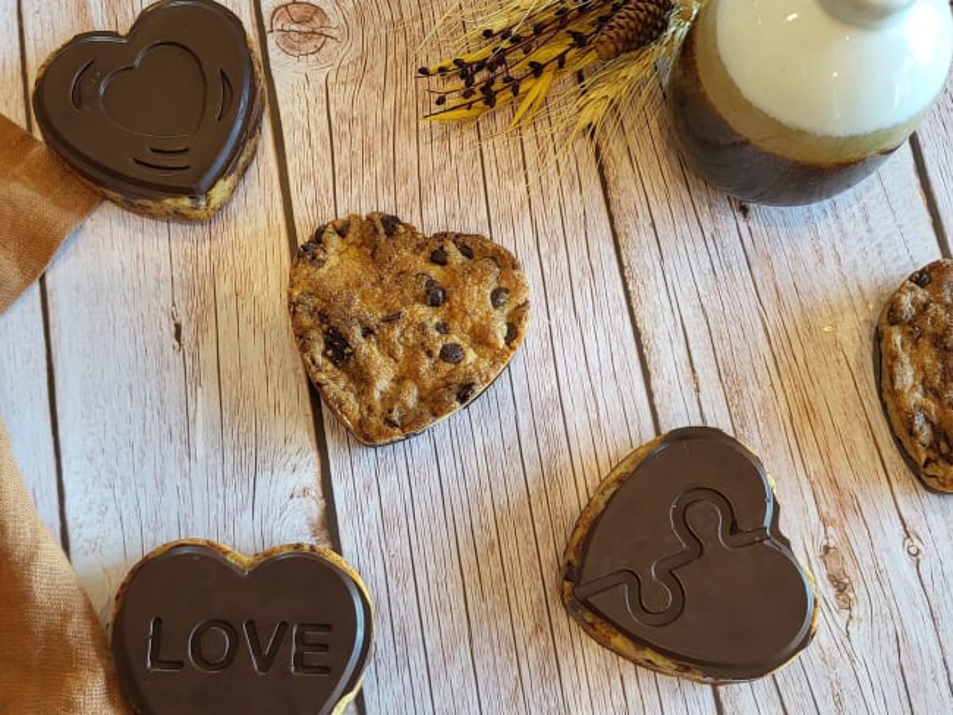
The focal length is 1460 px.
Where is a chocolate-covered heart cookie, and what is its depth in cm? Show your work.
Pixel: (691, 563)
Edge pixels: (620, 463), (764, 674)
Size in the image = sqrt((764 - 620)^2 + (674 - 463)^2) = 255 px
Real size ≈ 7.2 cm
Depth = focal length * real size / size in the image = 1460 * 7.2 / 255 = 41.2 cm
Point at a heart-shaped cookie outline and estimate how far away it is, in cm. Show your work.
Pixel: (675, 560)
Edge pixels: (593, 498), (792, 657)
Size in the image = sqrt((792 - 593)^2 + (657 - 498)^2) = 255 px
Real size ≈ 7.2 cm
Depth = focal length * real size / size in the image = 1460 * 7.2 / 255 = 41.2 cm
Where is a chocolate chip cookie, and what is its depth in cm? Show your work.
Pixel: (403, 321)
Edge pixels: (292, 324), (527, 315)
Size in the image = sqrt((527 - 292)^2 + (324 - 315)^2) = 235 px
Real size ≈ 6.9 cm
Depth = focal length * real size / size in the image = 1460 * 6.9 / 235 = 42.9 cm
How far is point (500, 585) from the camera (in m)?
0.43
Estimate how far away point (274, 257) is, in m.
0.45
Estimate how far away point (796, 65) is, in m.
0.39
